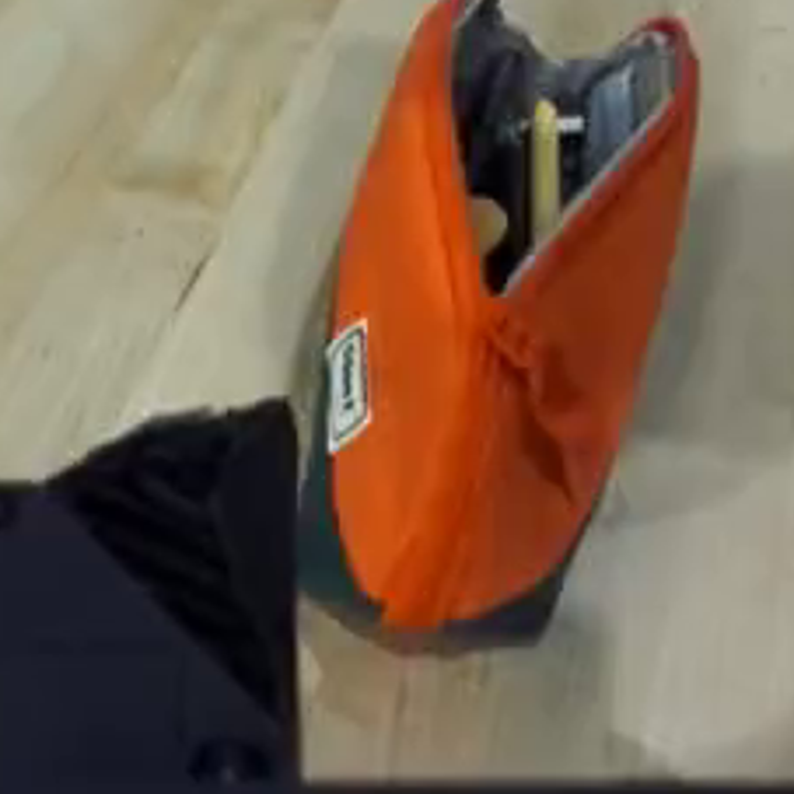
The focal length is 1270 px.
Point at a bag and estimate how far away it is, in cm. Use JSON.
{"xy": [487, 341], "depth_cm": 32.1}
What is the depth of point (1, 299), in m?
0.443
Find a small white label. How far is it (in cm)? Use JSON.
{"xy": [348, 355], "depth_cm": 37.9}
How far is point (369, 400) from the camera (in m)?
0.361
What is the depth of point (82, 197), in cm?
47.4
